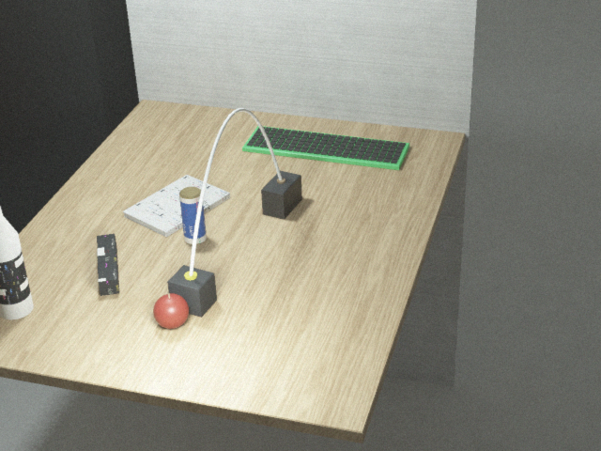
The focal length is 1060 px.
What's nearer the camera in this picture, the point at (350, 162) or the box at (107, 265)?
The box at (107, 265).
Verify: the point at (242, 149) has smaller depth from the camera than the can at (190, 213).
No.
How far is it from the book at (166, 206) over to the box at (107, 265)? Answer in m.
0.30 m.
